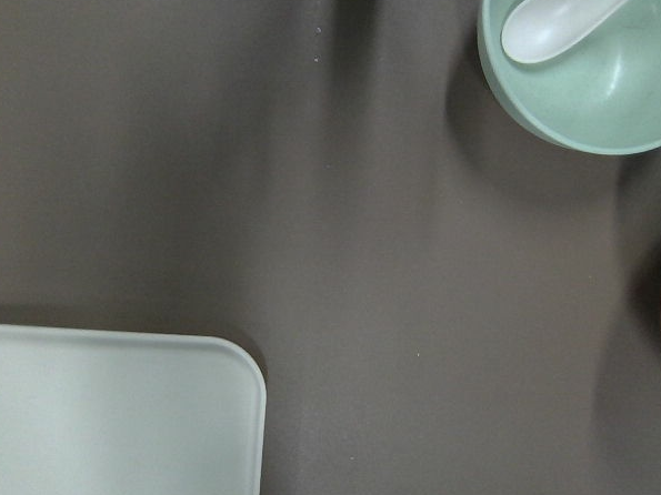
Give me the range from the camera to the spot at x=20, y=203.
294 millimeters
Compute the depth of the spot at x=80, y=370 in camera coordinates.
301 millimeters
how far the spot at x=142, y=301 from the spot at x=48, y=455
107 millimeters
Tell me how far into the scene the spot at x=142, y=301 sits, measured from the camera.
300 millimeters
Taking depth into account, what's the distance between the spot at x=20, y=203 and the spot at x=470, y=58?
271 millimeters
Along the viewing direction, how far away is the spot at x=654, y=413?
320 millimeters
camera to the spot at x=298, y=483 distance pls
312 millimeters
